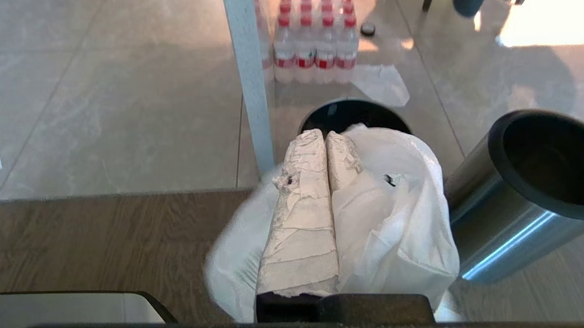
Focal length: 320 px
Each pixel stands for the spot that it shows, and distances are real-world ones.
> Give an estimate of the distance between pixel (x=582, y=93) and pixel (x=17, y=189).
1705 mm
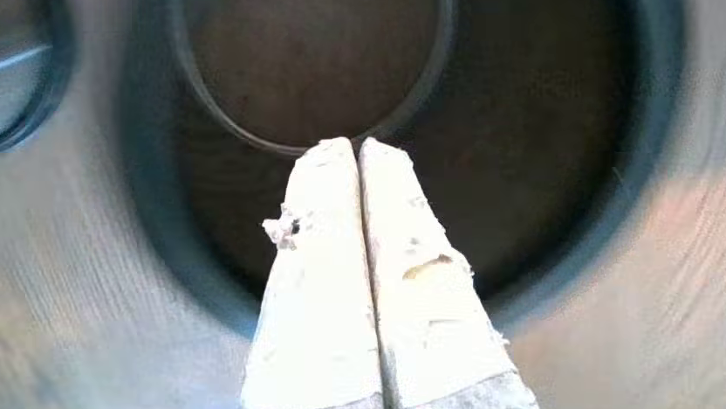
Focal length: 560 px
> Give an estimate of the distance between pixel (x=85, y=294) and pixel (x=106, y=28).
262 mm
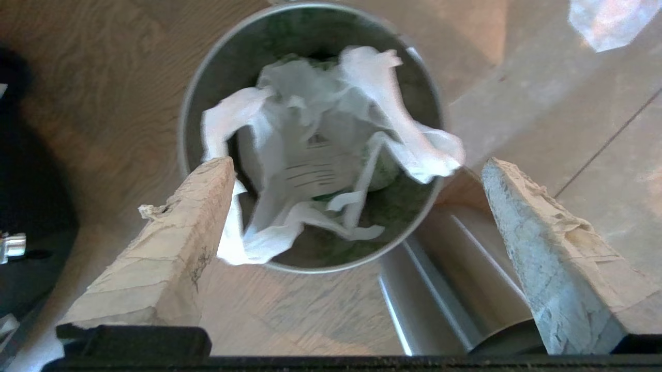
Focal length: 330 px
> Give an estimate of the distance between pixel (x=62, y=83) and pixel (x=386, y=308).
672 mm
